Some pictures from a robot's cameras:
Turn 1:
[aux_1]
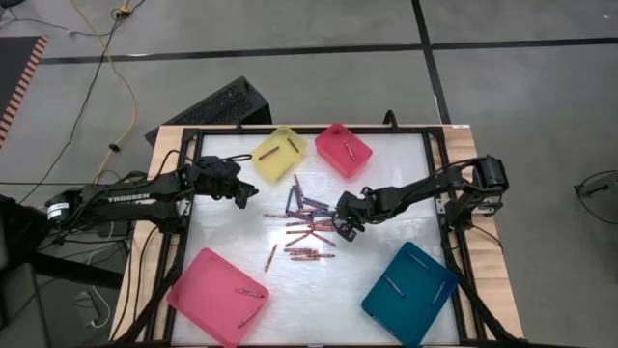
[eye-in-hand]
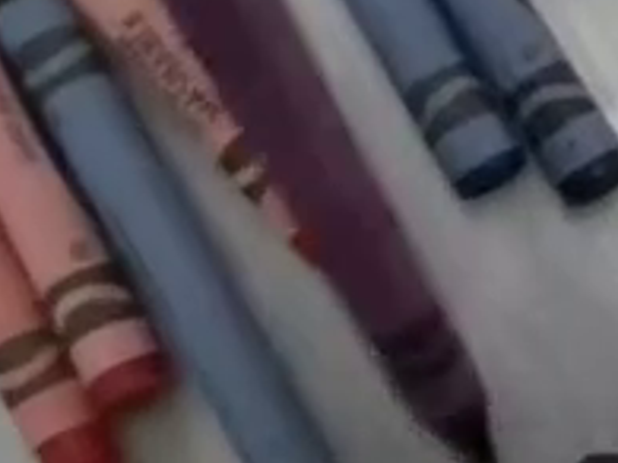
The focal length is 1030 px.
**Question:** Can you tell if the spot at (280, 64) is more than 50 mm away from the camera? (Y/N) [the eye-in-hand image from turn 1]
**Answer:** Y

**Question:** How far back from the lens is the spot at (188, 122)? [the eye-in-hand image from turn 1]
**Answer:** approximately 113 mm

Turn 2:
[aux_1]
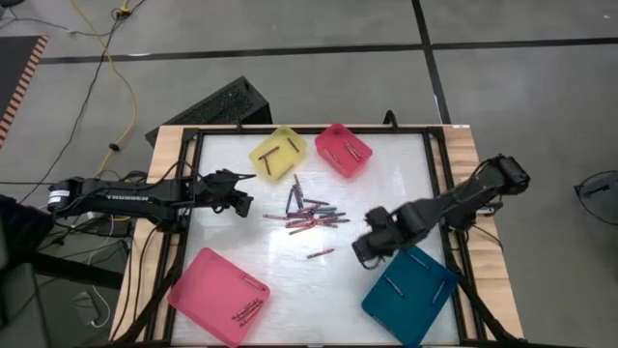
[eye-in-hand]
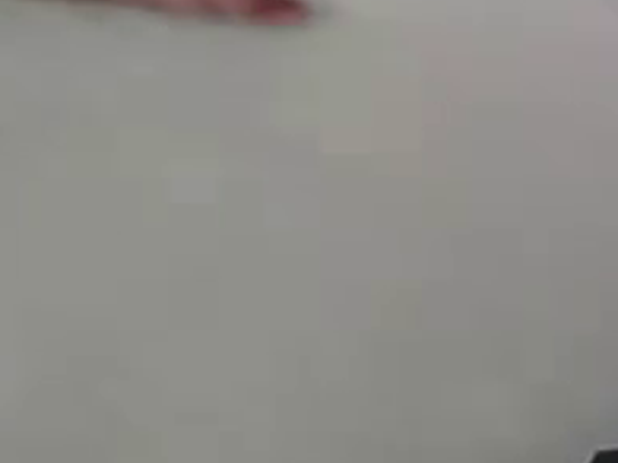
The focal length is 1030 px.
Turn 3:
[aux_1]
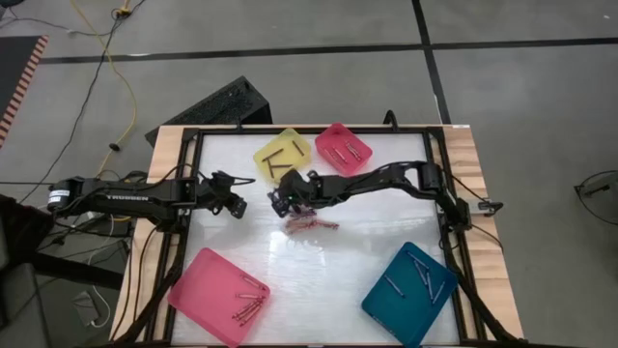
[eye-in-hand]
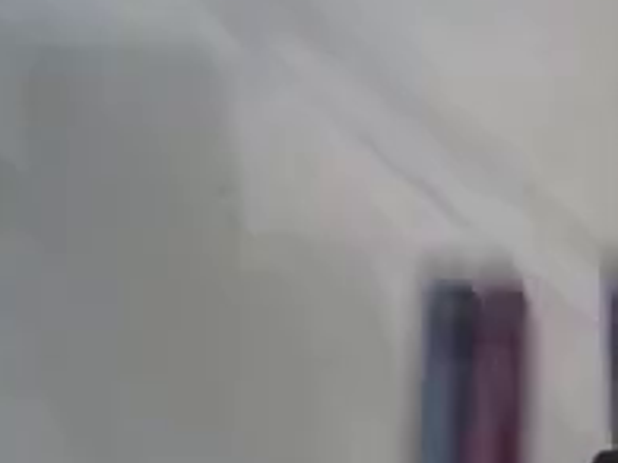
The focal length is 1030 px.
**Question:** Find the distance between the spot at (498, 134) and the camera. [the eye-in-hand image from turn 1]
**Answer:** approximately 103 mm

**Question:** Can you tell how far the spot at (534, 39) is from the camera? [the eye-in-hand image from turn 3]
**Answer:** approximately 231 mm

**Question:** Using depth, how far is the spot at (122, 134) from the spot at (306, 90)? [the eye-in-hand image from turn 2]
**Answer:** approximately 54 mm

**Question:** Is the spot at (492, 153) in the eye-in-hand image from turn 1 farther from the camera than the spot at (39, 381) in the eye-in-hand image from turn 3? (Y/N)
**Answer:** N

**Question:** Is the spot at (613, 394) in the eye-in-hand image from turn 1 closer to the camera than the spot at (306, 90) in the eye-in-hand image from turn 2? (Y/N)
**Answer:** Y

